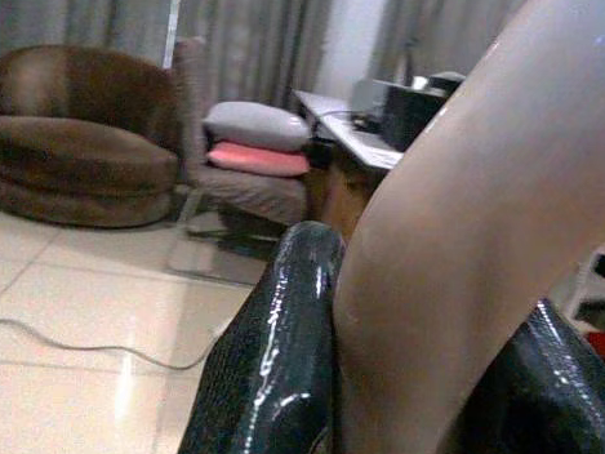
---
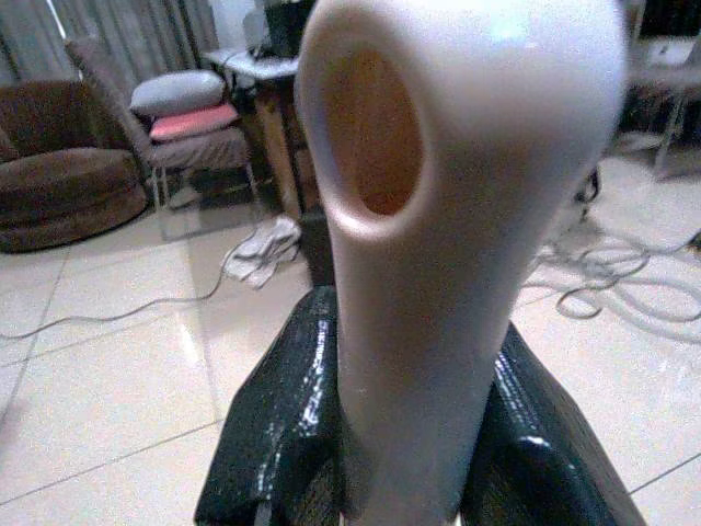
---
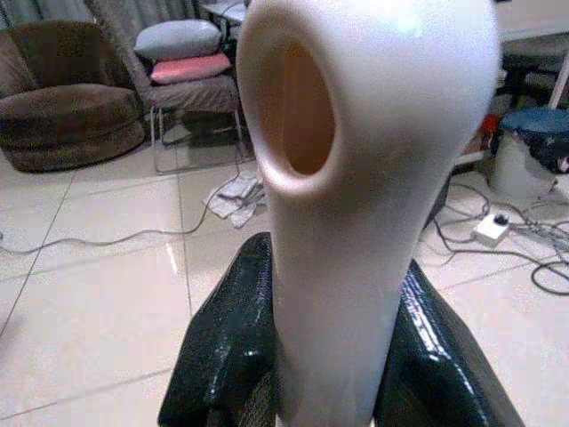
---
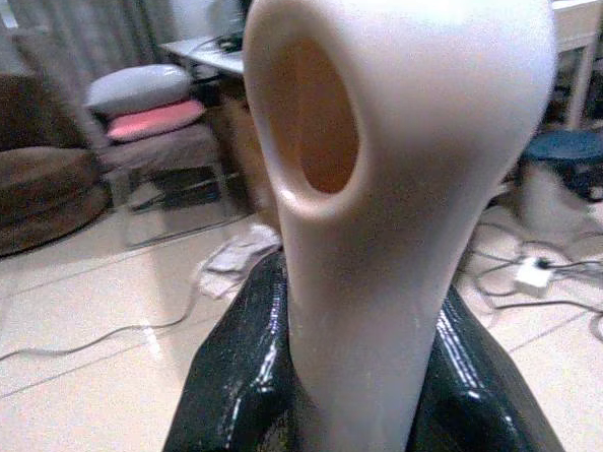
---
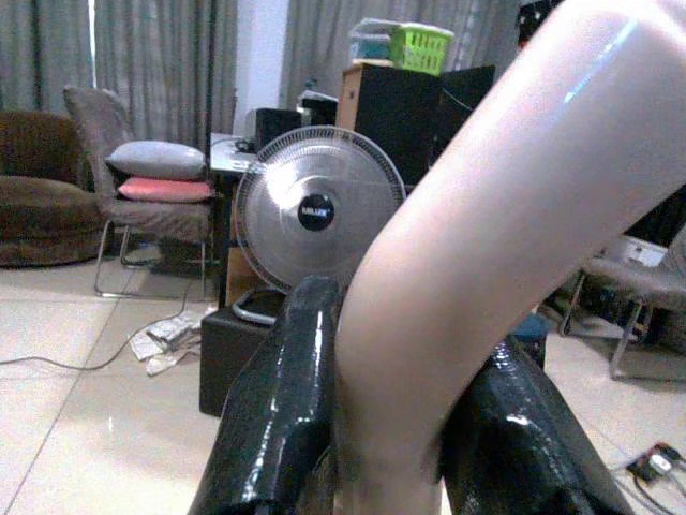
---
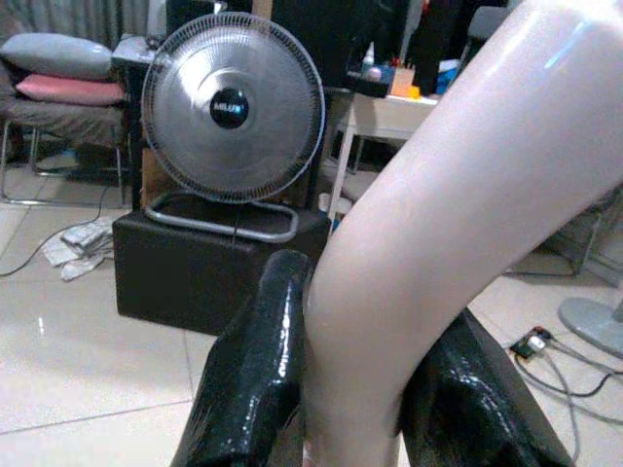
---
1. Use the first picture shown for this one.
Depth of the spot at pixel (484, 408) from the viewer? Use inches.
Roughly 2.4 inches from the viewpoint.
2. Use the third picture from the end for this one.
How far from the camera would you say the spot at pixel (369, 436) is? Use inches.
Approximately 2.4 inches.
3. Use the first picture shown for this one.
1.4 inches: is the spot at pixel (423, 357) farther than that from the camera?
Yes
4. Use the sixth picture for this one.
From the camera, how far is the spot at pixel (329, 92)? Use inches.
46.6 inches.
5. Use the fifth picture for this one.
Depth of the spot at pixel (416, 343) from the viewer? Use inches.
It's roughly 2.3 inches from the lens.
